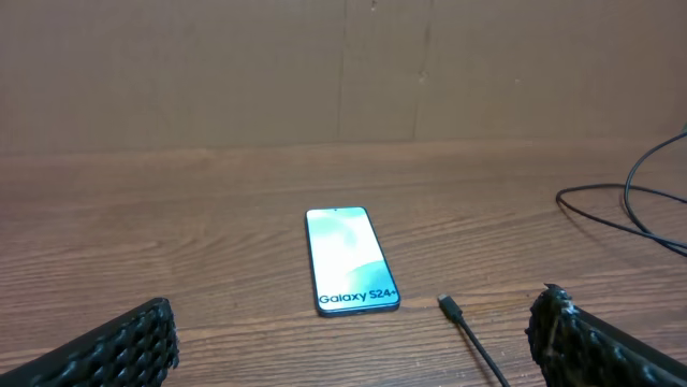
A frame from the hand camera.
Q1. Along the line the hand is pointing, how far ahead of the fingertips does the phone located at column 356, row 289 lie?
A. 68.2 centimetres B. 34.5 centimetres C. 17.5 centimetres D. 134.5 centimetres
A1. C. 17.5 centimetres

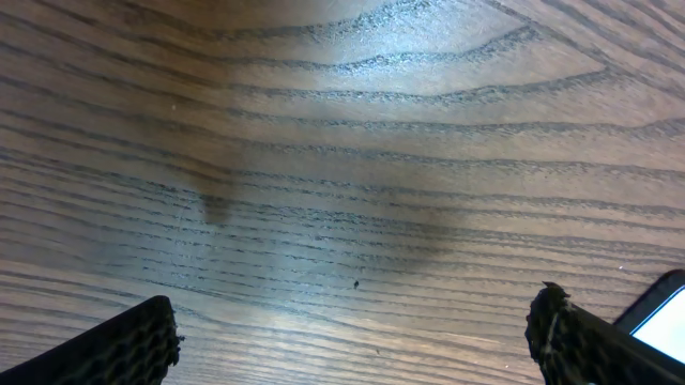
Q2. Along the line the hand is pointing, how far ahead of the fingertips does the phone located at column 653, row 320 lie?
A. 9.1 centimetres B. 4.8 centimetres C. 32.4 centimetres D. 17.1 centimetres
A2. B. 4.8 centimetres

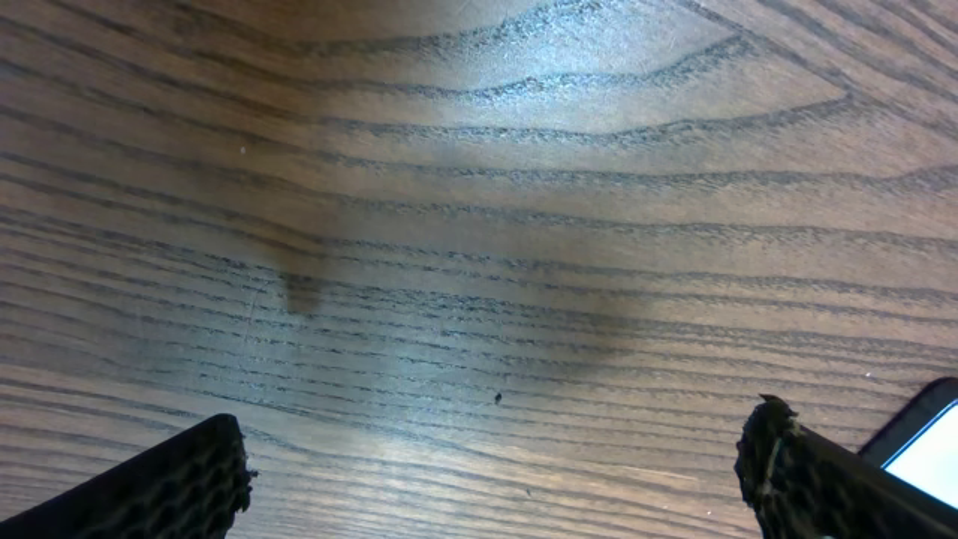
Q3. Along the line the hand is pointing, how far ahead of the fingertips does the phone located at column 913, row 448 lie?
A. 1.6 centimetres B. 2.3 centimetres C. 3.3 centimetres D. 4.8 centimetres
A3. D. 4.8 centimetres

